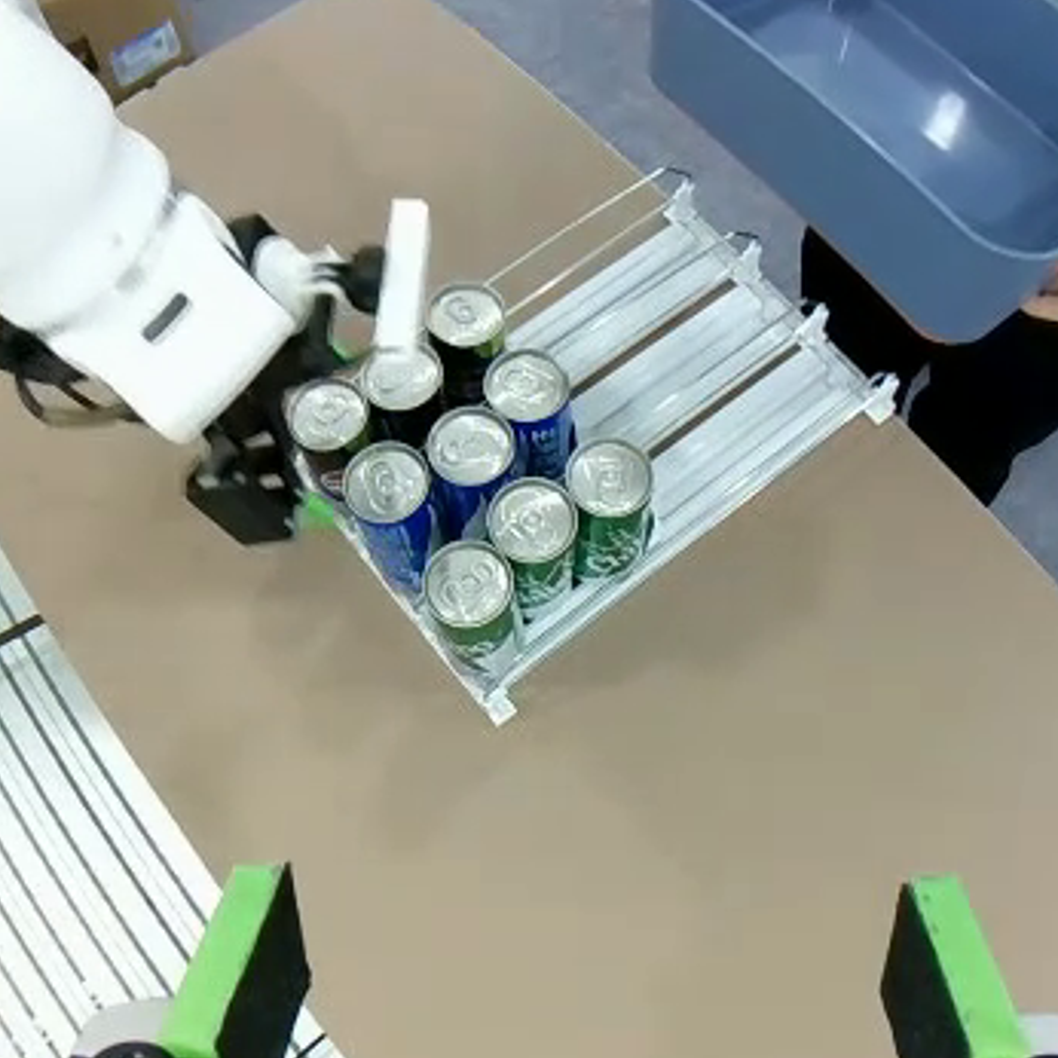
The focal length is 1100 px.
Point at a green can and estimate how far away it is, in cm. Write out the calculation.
Position in the image: (533, 518)
Edge pixels: (507, 557), (577, 527)
Span in pixels = √((577 − 507)² + (557 − 527)²) = 76 px
Actual span ≈ 4.4 cm
Depth = focal length × actual span / span in pixels = 1100 × 4.4 / 76 = 63.7 cm
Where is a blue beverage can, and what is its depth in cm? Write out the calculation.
Position in the image: (472, 451)
Edge pixels: (434, 480), (515, 462)
Span in pixels = √((515 − 434)² + (480 − 462)²) = 83 px
Actual span ≈ 4.8 cm
Depth = focal length × actual span / span in pixels = 1100 × 4.8 / 83 = 63.6 cm
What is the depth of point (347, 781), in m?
0.723
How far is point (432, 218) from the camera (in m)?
0.860
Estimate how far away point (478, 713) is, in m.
0.737
